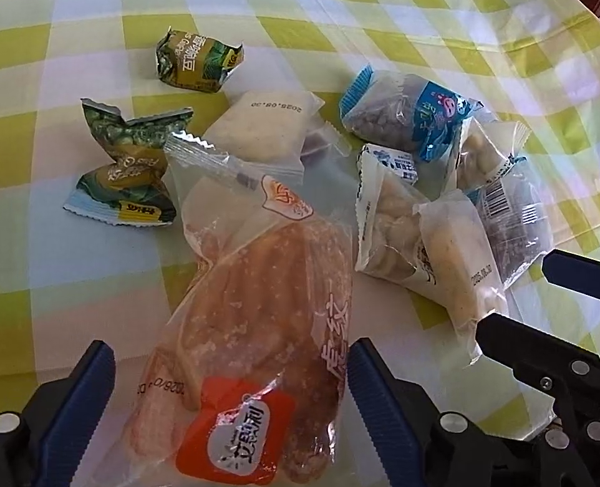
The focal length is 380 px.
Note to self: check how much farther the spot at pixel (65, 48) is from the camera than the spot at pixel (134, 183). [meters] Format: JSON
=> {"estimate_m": 0.058}
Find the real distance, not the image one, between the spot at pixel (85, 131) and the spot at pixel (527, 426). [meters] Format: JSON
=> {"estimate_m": 0.295}
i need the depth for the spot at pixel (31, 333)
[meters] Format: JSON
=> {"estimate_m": 0.119}
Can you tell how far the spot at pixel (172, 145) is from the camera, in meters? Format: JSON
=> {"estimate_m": 0.126}
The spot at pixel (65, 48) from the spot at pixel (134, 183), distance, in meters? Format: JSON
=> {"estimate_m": 0.154}
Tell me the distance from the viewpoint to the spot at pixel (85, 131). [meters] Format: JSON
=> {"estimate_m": 0.174}
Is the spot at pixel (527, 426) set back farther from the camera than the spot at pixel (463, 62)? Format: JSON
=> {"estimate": false}
